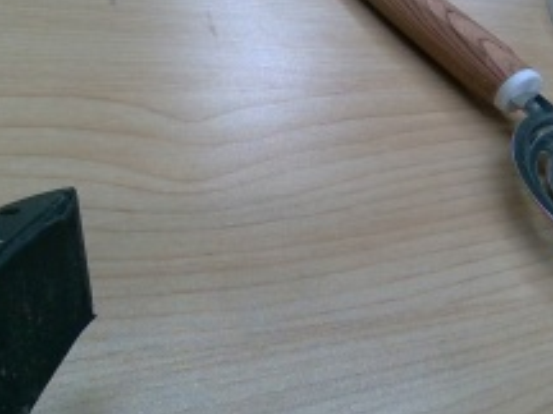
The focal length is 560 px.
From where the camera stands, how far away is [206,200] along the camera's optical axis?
15.2 cm

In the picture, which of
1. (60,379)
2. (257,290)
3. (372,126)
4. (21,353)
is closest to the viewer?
(21,353)

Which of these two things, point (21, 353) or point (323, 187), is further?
point (323, 187)

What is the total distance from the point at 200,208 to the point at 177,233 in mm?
10

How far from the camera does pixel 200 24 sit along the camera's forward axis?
0.207 m

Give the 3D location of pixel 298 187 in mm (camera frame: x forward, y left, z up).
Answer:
(161, -6, 6)

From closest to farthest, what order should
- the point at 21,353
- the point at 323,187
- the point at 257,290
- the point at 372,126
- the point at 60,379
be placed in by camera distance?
1. the point at 21,353
2. the point at 60,379
3. the point at 257,290
4. the point at 323,187
5. the point at 372,126

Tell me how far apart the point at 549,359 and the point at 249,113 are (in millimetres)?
111

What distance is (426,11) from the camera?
21.1 cm

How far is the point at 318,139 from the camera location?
0.175m

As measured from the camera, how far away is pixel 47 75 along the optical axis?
175mm

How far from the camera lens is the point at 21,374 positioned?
7.4 centimetres

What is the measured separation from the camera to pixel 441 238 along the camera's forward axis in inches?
6.15

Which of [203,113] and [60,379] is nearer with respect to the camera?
[60,379]

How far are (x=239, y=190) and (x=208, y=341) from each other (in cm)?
4.6

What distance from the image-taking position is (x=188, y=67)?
188 millimetres

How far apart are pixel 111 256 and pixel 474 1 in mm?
214

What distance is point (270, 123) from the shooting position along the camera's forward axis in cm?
17.6

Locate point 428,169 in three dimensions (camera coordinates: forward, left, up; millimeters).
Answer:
(175, -49, 12)

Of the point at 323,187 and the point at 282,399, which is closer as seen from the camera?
the point at 282,399

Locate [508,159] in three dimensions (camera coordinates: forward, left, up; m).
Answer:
(0.185, -0.079, 0.016)

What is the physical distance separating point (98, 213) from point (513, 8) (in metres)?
0.221

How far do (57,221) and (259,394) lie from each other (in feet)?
0.199
